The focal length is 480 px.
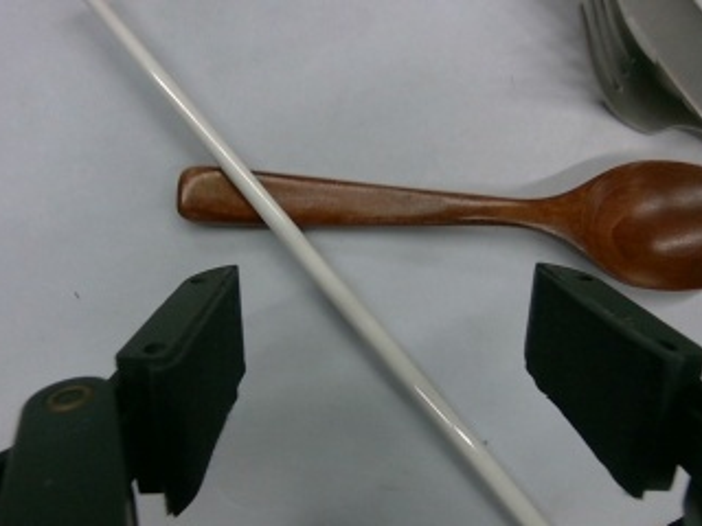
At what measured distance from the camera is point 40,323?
12.9 cm

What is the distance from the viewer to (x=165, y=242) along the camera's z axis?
5.32 inches

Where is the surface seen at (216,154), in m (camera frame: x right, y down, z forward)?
(-0.039, -0.031, 0.136)

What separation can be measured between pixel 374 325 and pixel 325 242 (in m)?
0.03

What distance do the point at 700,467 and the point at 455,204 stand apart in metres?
0.09

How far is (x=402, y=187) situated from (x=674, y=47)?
97mm

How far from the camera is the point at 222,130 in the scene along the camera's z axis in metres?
0.14

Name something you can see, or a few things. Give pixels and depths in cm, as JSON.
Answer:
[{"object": "long white chopstick", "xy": [323, 275], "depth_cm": 14.1}, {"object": "wooden spoon", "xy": [499, 207], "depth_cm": 14.2}]

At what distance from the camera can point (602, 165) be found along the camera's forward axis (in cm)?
15.8

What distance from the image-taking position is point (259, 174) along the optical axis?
5.39 inches

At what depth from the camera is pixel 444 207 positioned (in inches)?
5.56

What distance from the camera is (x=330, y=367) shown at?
14.2 centimetres

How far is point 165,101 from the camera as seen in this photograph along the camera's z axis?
5.37 inches

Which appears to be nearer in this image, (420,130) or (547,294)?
(547,294)

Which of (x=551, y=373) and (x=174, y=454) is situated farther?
(x=551, y=373)

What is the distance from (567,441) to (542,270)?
0.09 metres

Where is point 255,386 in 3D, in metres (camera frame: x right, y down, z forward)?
(-0.028, 0.036, 0.138)
